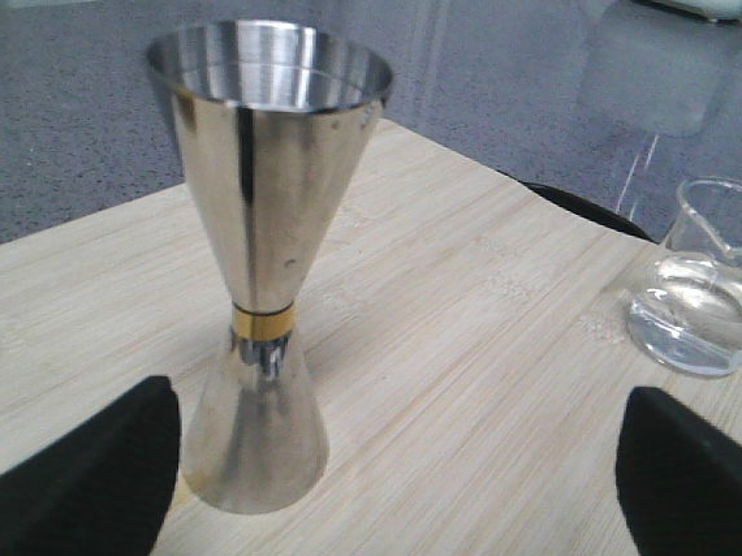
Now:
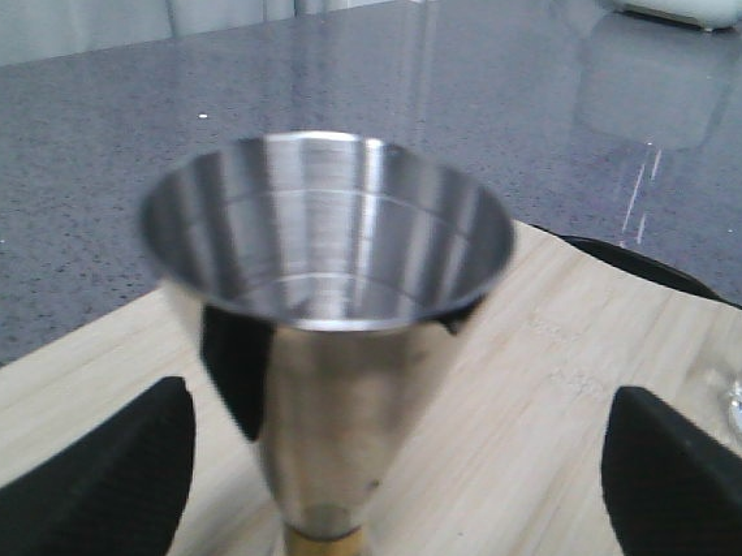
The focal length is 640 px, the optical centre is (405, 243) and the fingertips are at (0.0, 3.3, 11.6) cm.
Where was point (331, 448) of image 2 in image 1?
[259, 219]
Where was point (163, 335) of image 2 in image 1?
[163, 224]
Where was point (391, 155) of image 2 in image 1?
[319, 40]
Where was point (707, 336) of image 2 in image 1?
[628, 265]
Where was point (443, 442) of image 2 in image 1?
[382, 318]
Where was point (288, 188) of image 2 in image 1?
[250, 61]
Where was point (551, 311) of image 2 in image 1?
[497, 236]
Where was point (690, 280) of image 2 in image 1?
[623, 221]
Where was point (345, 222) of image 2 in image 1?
[287, 89]
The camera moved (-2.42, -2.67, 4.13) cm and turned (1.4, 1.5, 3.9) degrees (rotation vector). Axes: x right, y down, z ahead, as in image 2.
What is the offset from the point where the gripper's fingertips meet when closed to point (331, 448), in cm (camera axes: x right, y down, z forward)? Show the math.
In image 1: (259, 219)
Lens distortion: small
With the camera's turn undone = (259, 219) rotated by (-1.4, -1.5, -3.9) degrees = (241, 245)
Parallax in y = 245 - 448 = -203 px
Pixels from centre = 245 - 243 = 2 px
Depth = (focal length · move down - pixels from centre · move ahead) / parallax = (640 · (-2.67) - 2 · 4.13) / (-203) = (-1708.8 - 8.26) / (-203) = -1717.06 / (-203) = 8.5 cm
Right of the camera = (x - centre x) · depth / focal length = (331 - 405) · 8.5 / 640 = -1.0 cm
Down from the camera = (y - centre y) · depth / focal length = (448 - 243) · 8.5 / 640 = 2.7 cm
Offset = (right, down, depth) - fingertips = (-1.0, 2.7, 8.5) - (0.0, 3.3, 11.6) = (-1.0, -0.6, -3.1) cm
Between the fingers? maybe
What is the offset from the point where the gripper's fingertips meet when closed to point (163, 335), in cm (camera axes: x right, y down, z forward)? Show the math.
In image 1: (163, 224)
Lens distortion: small
With the camera's turn undone = (163, 224) rotated by (-1.4, -1.5, -3.9) degrees = (143, 257)
Parallax in y = 257 - 335 = -78 px
Pixels from centre = 257 - 243 = 14 px
Depth = (focal length · move down - pixels from centre · move ahead) / parallax = (640 · (-2.67) - 14 · 4.13) / (-78) = (-1708.8 - 57.82) / (-78) = -1766.62 / (-78) = 22.6 cm
Right of the camera = (x - centre x) · depth / focal length = (163 - 405) · 22.6 / 640 = -8.5 cm
Down from the camera = (y - centre y) · depth / focal length = (335 - 243) · 22.6 / 640 = 3.2 cm
Offset = (right, down, depth) - fingertips = (-8.5, 3.2, 22.6) - (0.0, 3.3, 11.6) = (-8.5, -0.1, 11.0) cm
Between the fingers? no
